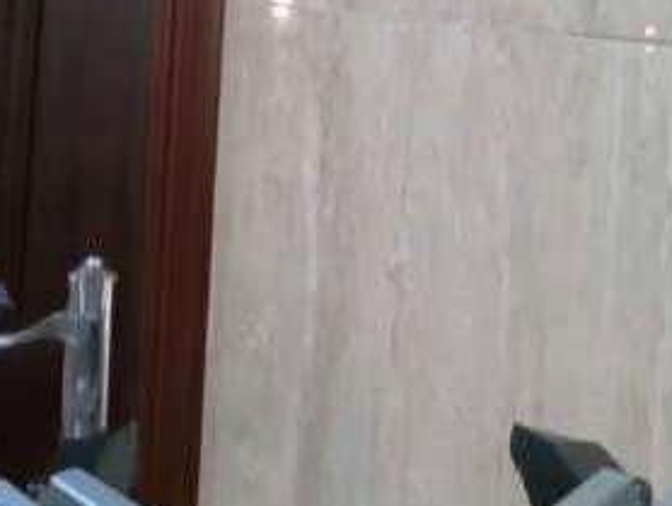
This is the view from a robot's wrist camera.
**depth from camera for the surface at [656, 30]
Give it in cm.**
Depth: 66.7 centimeters.

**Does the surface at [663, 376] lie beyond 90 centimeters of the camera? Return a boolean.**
False

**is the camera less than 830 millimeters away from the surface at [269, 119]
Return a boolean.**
True

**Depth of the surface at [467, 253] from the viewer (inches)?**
Its depth is about 25.6 inches.

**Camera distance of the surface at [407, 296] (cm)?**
Maybe 64.5 centimeters.

